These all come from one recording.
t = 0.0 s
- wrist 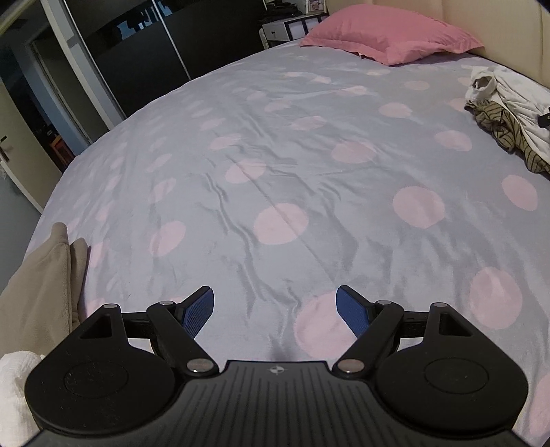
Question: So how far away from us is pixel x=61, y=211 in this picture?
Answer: 64.8 cm

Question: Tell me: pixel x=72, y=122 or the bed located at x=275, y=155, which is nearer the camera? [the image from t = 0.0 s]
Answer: the bed located at x=275, y=155

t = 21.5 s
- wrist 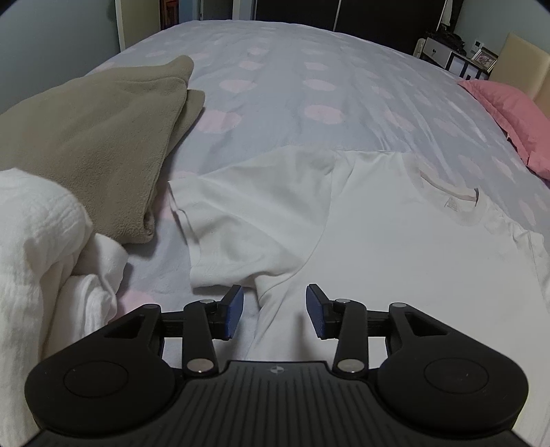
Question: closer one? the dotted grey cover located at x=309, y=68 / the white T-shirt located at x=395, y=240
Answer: the white T-shirt

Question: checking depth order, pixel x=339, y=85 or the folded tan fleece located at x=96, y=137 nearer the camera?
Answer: the folded tan fleece located at x=96, y=137

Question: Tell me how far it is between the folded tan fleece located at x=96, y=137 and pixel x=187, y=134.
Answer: 13.8 cm

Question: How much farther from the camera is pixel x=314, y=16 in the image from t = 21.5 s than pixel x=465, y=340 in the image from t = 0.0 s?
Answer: 141.4 cm

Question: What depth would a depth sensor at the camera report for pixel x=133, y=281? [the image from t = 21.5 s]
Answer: 19.6 cm

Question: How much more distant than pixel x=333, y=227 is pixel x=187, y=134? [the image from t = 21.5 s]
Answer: 6.4 cm

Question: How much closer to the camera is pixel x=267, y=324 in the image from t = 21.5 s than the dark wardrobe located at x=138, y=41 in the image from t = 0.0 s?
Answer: 119.8 cm

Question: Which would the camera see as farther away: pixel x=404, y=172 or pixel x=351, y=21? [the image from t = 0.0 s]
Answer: pixel x=351, y=21

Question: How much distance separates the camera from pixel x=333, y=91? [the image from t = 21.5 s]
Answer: 47.7 cm

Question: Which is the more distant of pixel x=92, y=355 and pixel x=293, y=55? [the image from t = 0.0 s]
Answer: pixel x=293, y=55

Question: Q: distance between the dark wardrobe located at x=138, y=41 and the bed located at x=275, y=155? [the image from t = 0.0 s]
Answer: 199.8 cm

